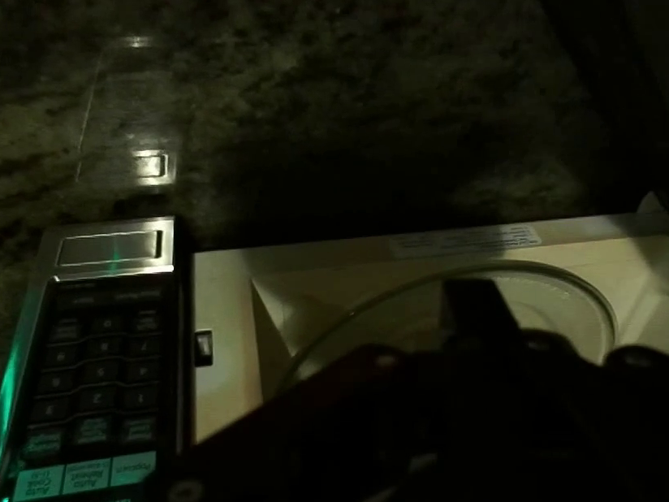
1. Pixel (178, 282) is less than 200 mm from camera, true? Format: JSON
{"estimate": false}
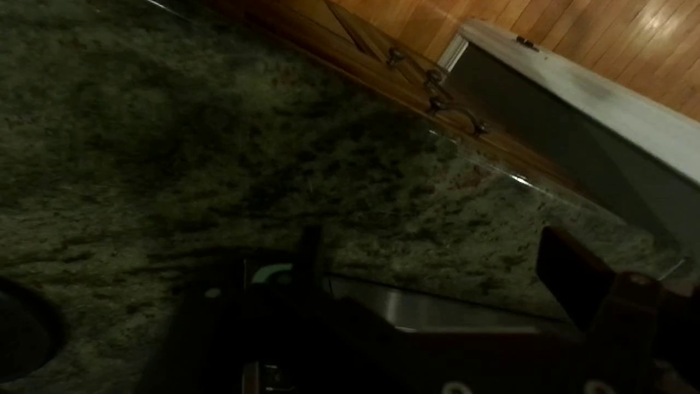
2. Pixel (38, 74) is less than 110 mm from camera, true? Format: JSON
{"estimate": false}
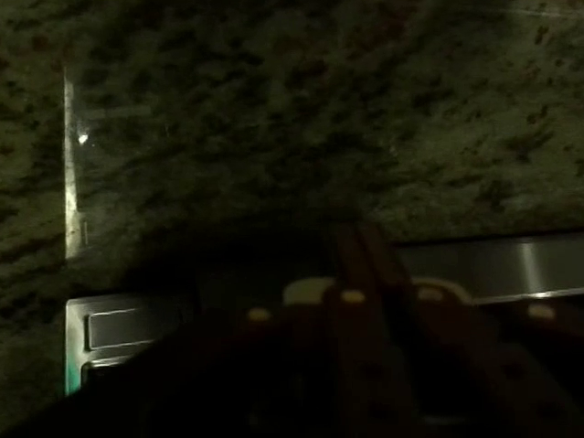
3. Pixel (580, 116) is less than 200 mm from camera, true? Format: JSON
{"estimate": false}
